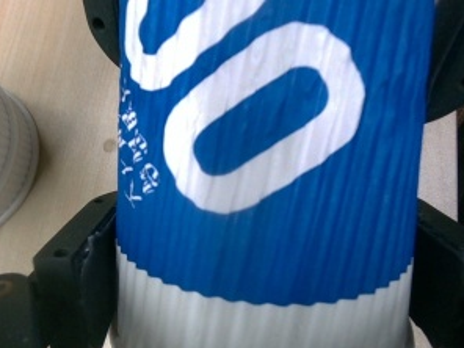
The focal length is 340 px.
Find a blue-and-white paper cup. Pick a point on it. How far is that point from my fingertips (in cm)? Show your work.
Where the fingertips would meet: pixel (248, 210), depth ≈ 11.4 cm
Blue-and-white paper cup: pixel (271, 121), depth ≈ 4.5 cm
Forward = object depth − fingertip depth = 4.5 − 11.4 = -6.9 cm
Right of the fingertips ≈ -0.3 cm
Down from the fingertips ≈ -1.6 cm
Distance = √(forward² + right² + down²) = √((-6.9)² + (-0.3)² + (-1.6)²) = 7.1 cm
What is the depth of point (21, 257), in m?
0.144
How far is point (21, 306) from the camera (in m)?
0.057
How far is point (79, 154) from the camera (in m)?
0.153
